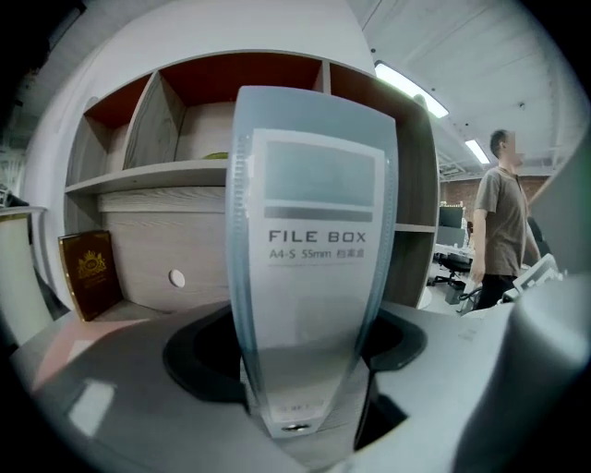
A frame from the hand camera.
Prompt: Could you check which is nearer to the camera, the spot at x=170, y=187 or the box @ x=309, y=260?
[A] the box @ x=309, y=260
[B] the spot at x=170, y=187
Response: A

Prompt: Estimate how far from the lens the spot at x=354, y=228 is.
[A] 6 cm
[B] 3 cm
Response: A

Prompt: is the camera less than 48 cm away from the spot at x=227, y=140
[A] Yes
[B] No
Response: A

